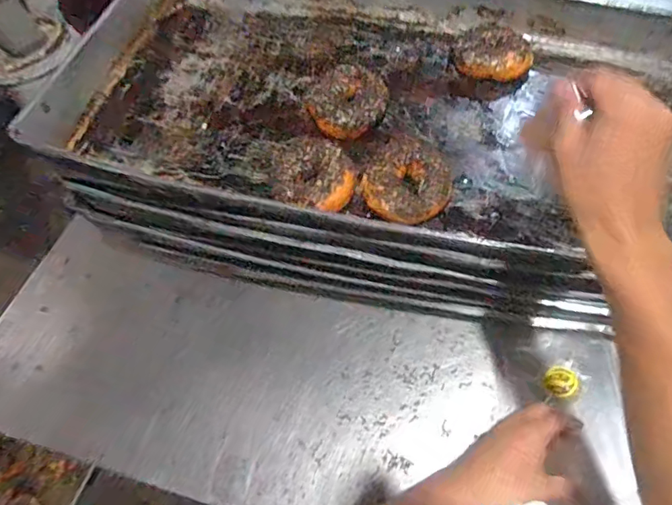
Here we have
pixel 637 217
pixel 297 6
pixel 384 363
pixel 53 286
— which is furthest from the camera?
pixel 53 286

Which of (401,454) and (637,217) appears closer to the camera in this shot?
(637,217)

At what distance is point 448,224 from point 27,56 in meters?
0.483

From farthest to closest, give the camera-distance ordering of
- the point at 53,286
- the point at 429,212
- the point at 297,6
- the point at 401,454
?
the point at 53,286 > the point at 297,6 > the point at 401,454 > the point at 429,212

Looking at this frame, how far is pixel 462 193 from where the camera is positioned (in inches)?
21.74

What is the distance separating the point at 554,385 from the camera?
1.930 feet

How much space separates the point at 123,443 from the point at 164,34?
0.540 meters

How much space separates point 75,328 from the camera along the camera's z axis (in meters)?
0.791

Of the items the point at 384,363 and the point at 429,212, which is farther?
the point at 384,363

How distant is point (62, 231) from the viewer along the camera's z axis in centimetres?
87.9

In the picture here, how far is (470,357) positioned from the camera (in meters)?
0.638

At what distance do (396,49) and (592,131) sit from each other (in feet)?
1.471

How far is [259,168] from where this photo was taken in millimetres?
607

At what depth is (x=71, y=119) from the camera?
2.239 feet

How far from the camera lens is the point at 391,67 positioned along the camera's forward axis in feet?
2.142

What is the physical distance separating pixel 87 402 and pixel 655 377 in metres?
0.689

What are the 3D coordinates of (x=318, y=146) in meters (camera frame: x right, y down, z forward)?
(-0.014, -0.117, 0.568)

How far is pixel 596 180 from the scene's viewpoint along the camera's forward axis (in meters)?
0.275

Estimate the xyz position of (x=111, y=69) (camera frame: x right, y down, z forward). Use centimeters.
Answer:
(-28.2, -24.0, 71.3)

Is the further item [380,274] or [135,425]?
[135,425]

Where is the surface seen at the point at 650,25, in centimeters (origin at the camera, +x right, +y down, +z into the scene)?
(41.7, -30.2, 60.2)

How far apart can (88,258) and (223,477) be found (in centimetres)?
39.9

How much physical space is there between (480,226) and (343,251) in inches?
6.25
